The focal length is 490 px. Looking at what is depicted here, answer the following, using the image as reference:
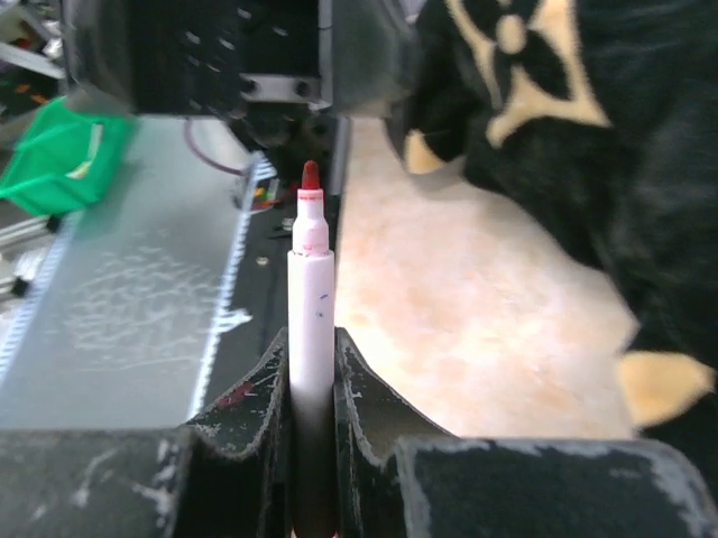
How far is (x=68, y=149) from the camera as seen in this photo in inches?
31.21

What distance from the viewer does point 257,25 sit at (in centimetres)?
17.6

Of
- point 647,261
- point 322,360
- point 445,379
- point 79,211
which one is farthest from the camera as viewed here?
point 79,211

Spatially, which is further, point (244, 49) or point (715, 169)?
point (715, 169)

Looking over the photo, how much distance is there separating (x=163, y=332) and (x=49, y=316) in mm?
235

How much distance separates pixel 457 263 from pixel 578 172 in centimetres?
14.5

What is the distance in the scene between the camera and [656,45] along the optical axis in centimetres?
23.7

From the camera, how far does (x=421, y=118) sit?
0.430 metres

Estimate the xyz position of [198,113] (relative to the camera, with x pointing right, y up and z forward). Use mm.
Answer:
(-59, 56, 173)

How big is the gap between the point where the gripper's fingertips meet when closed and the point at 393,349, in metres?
0.262

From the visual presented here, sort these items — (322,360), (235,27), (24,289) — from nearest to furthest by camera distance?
1. (322,360)
2. (235,27)
3. (24,289)

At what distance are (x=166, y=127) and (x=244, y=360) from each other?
0.517 m

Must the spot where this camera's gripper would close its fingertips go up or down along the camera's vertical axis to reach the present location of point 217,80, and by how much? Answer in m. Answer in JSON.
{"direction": "up", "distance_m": 0.090}

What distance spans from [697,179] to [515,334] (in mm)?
169

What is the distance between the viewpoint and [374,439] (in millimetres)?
71

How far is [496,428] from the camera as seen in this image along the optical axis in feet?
1.106

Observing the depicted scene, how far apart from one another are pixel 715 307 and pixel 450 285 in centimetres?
20.5

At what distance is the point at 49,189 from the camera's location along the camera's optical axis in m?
0.718

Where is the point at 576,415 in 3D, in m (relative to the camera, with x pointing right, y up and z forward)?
(0.141, -0.095, 0.322)

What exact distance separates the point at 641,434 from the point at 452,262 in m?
0.194

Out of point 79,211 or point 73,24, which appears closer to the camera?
point 73,24

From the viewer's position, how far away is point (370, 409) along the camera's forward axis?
8.7 centimetres

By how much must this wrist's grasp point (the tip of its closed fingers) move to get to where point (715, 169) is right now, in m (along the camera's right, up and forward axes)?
(0.172, 0.066, 0.076)

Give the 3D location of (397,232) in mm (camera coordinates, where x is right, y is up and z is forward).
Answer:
(36, 35, 470)

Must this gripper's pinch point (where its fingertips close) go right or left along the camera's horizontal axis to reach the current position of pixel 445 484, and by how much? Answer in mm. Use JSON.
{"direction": "right", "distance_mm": 19}

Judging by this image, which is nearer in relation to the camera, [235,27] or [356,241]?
[235,27]

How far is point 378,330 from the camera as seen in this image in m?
0.419
